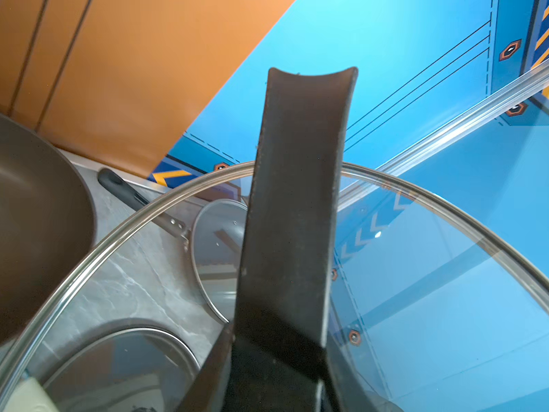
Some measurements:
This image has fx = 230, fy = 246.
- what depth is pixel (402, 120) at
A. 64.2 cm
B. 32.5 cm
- A. 64.2 cm
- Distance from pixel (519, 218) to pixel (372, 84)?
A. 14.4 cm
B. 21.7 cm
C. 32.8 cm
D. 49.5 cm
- D. 49.5 cm
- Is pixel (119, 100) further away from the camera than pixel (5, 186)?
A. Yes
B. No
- A. Yes
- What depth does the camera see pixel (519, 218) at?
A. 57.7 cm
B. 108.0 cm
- A. 57.7 cm
